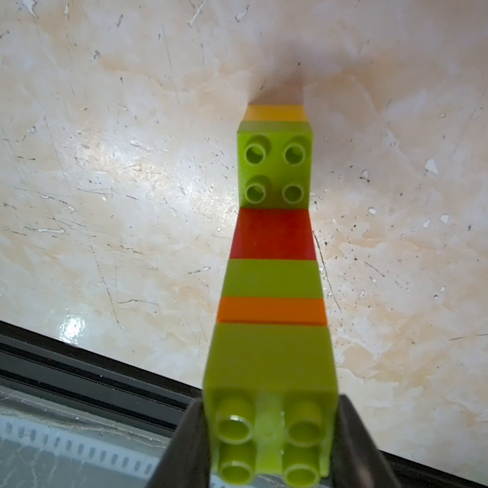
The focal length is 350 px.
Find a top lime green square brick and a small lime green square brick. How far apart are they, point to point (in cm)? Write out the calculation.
Top lime green square brick: at (276, 131), depth ≈ 14.4 cm
Small lime green square brick: at (269, 382), depth ≈ 8.2 cm
Gap in the image plane ≈ 7.0 cm
Depth gap = 14.4 - 8.2 = 6.2 cm
Distance = √(gap in the image plane² + depth gap²) = √(7.0² + 6.2²) = 9.4 cm
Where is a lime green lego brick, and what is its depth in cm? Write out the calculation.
Position in the image: (255, 277)
Edge pixels: (224, 277), (320, 279)
Apparent size = √((320 - 224)² + (279 - 277)²) = 96 px
Actual size ≈ 3.1 cm
Depth = focal length · actual size / apparent size = 350 · 3.1 / 96 = 11.3 cm
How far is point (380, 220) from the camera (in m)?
0.221
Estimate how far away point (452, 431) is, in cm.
30.8
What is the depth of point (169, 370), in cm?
28.4
